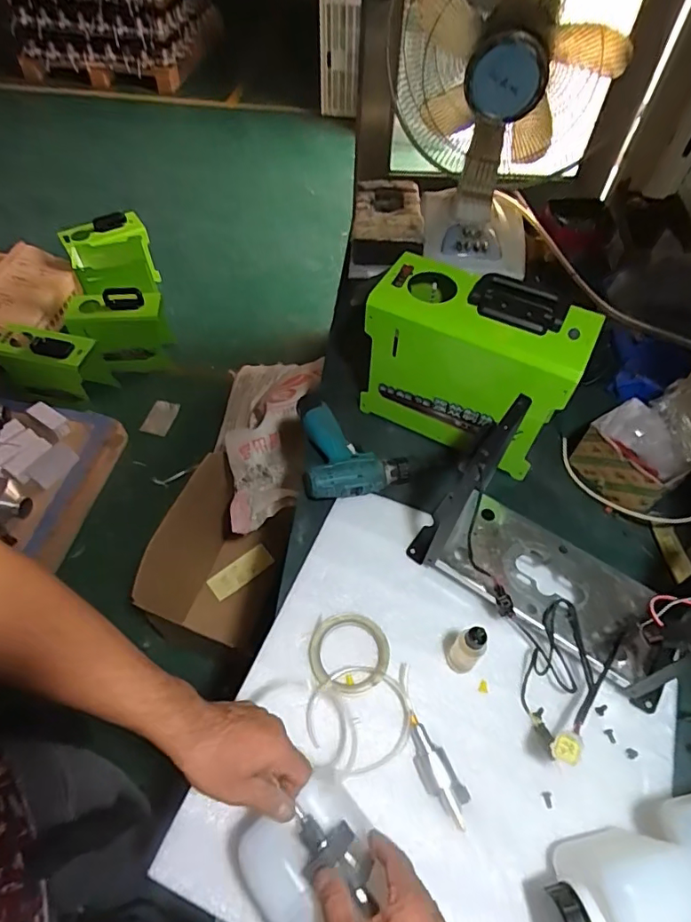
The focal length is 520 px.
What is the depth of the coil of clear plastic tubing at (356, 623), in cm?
66.7
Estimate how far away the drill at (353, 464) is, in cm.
83.9
